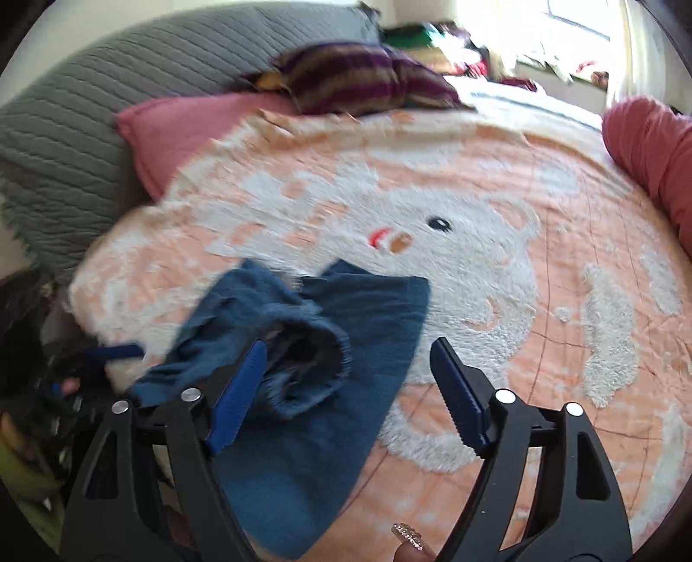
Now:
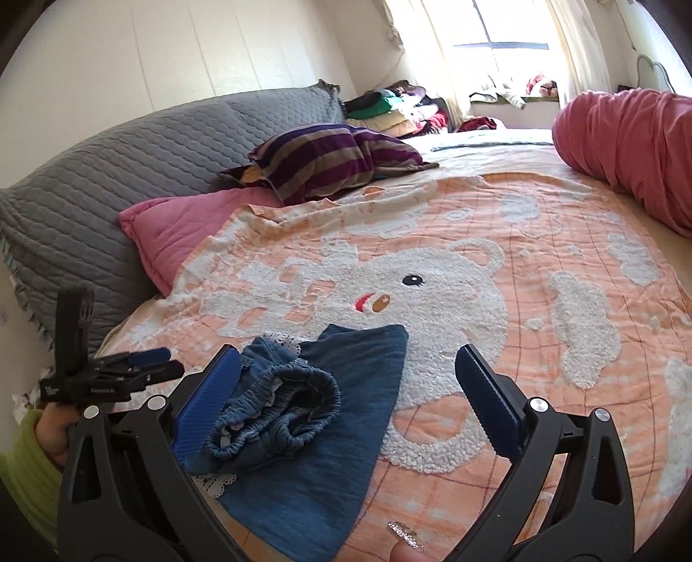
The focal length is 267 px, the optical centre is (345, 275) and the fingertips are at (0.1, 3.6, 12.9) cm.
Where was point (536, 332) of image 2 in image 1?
[563, 324]
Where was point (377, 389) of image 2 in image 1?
[387, 357]
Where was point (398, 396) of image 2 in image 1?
[408, 368]
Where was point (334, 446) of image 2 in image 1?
[326, 420]
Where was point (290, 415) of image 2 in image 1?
[285, 375]
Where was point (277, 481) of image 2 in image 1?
[253, 452]
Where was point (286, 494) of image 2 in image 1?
[262, 471]
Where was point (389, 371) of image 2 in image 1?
[404, 337]
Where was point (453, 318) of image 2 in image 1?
[481, 282]
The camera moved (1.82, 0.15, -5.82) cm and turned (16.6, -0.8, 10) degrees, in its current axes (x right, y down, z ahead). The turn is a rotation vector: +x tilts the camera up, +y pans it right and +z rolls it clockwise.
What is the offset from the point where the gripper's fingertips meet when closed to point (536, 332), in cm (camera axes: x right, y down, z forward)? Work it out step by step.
Match in image 1: (563, 324)
Lens distortion: too large to triangulate
Estimated depth ≈ 22.8 cm
Right of the camera ≈ 20.5 cm
Down from the camera ≈ 6.1 cm
Offset = (right, down, depth) − fingertips = (20.5, 6.1, 22.8) − (0.1, 3.6, 12.9) = (20.4, 2.5, 9.9) cm
Between the fingers? no
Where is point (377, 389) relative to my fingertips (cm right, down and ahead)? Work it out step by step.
Match in image 1: (387, 357)
Lens distortion: too large to triangulate
Estimated depth ≈ 22.0 cm
Right of the camera ≈ 2.8 cm
Down from the camera ≈ 10.0 cm
Offset = (right, down, depth) − fingertips = (2.8, 10.0, 22.0) − (0.1, 3.6, 12.9) = (2.7, 6.4, 9.1) cm
Between the fingers? no
